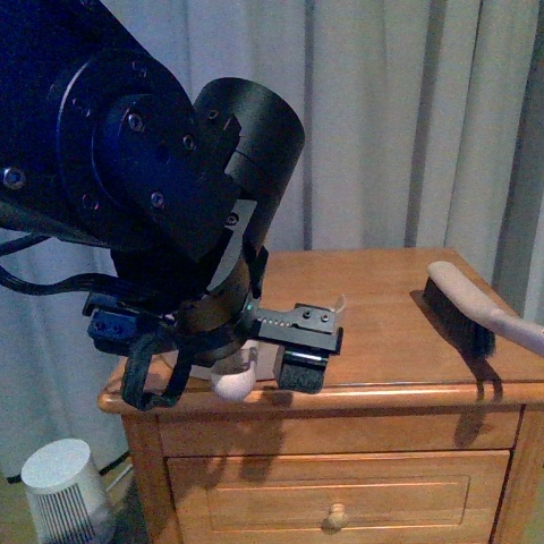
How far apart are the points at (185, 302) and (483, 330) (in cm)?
38.5
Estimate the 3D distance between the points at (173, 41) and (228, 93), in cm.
59.3
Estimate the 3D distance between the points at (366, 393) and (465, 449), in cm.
13.3
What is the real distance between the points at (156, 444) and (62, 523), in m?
0.46
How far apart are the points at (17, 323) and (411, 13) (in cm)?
91.5
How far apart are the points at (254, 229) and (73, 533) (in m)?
0.86
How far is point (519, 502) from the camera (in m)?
0.54
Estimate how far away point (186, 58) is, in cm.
68.2
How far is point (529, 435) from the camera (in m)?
0.49
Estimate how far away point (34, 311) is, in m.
0.89
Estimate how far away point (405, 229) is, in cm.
82.7
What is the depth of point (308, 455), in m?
0.49
